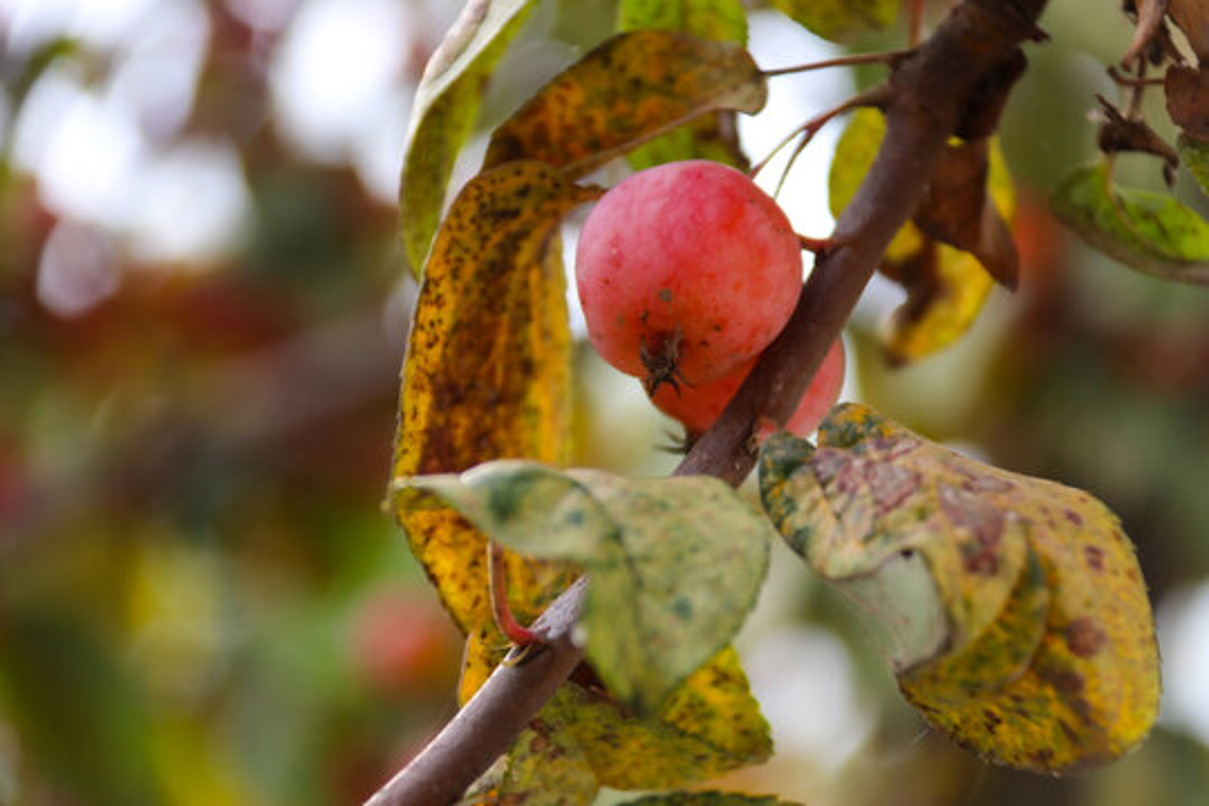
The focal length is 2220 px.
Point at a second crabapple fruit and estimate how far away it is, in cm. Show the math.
Location: (686, 274)
Edge pixels: (601, 354), (766, 195)
Span in the image = sqrt((766 - 601)^2 + (354 - 195)^2) = 229 px
Physical span ≈ 2.8 cm
Distance = focal length * physical span / span in the image = 2220 * 2.8 / 229 = 27.1 cm
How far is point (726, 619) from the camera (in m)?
0.218
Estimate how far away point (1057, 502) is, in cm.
24.5
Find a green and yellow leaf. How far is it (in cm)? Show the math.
Location: (489, 379)
Edge pixels: (466, 692), (511, 164)
Span in the image = sqrt((511 - 466)^2 + (692 - 164)^2) = 530 px
Physical span ≈ 7.1 cm
Distance = focal length * physical span / span in the image = 2220 * 7.1 / 530 = 29.7 cm
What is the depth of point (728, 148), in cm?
33.0
